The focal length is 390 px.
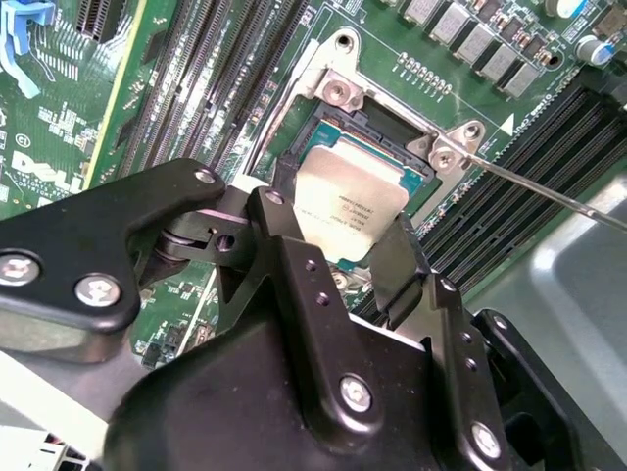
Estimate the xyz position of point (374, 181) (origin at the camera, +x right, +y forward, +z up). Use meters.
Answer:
(0.023, 0.141, 0.019)

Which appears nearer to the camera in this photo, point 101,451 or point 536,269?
point 101,451

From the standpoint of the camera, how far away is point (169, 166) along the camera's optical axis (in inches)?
4.08

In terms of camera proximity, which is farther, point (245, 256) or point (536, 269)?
point (536, 269)

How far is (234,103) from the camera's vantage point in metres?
0.132

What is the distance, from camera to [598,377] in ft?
0.432

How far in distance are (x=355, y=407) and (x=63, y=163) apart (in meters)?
0.143

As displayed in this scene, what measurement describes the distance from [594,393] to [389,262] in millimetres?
81

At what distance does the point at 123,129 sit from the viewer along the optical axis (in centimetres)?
12.2

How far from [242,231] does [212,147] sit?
0.047 metres

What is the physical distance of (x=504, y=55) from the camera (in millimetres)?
119

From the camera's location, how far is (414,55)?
0.125 meters

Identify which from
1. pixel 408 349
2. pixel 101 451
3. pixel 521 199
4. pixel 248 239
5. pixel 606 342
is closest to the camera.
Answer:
pixel 101 451

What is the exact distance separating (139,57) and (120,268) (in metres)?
0.064

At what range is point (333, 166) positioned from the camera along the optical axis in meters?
0.138

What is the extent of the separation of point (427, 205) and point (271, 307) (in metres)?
0.097

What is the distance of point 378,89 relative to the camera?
12.7cm

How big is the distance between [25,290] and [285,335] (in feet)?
0.139

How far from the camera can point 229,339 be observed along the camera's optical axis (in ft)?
0.225

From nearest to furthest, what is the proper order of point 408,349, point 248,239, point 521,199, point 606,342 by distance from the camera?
point 408,349 < point 248,239 < point 606,342 < point 521,199

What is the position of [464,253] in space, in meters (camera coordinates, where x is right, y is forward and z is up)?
(0.068, 0.172, -0.009)

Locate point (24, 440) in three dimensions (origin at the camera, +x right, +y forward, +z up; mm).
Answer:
(-158, 210, -113)

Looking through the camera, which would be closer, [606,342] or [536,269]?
[606,342]
